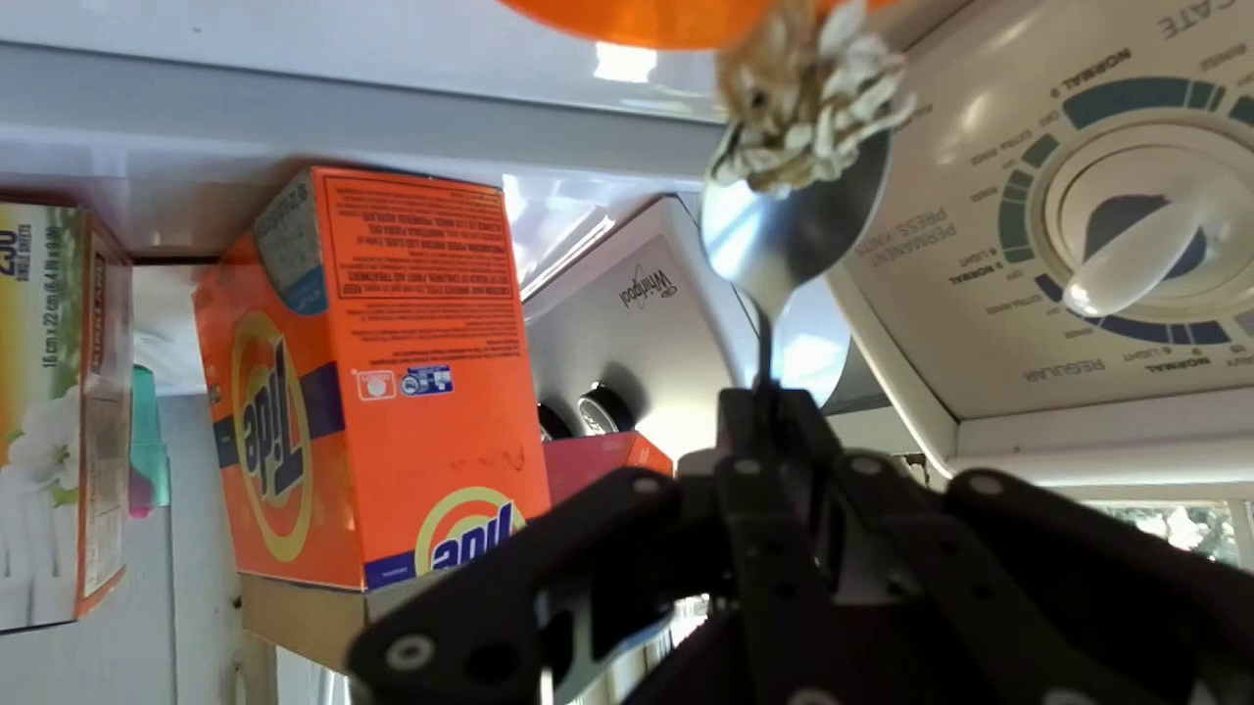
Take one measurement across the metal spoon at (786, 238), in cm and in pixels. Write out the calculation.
Actual span ≈ 3.0 cm
Edge pixels: (705, 190), (832, 265)
Span in the image = √((832 - 705)² + (265 - 190)²) = 147 px
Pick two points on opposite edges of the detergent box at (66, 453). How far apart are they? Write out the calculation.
Actual span ≈ 17.9 cm
Edge pixels: (66, 207), (66, 621)
Span in the image = 621 - 207 = 414 px
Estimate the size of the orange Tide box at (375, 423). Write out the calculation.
Actual span ≈ 17.9 cm
Edge pixels: (335, 168), (401, 580)
Span in the image = √((401 - 335)² + (580 - 168)²) = 417 px
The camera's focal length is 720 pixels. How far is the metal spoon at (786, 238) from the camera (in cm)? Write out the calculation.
Depth = focal length · actual span / span in the image = 720 · 3.0 / 147 = 14.7 cm
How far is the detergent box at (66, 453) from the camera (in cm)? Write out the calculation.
Depth = focal length · actual span / span in the image = 720 · 17.9 / 414 = 31.1 cm
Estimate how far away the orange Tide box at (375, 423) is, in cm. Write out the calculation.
Depth = focal length · actual span / span in the image = 720 · 17.9 / 417 = 30.9 cm
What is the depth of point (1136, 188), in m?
0.20
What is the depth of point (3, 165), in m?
0.29
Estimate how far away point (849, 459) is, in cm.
12.9
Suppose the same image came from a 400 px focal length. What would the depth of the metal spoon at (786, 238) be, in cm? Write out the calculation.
Depth = focal length · actual span / span in the image = 400 · 3.0 / 147 = 8.2 cm
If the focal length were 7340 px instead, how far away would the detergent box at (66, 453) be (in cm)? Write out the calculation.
Depth = focal length · actual span / span in the image = 7340 · 17.9 / 414 = 317.4 cm
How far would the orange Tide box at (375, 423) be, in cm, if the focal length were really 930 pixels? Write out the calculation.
Depth = focal length · actual span / span in the image = 930 · 17.9 / 417 = 39.9 cm
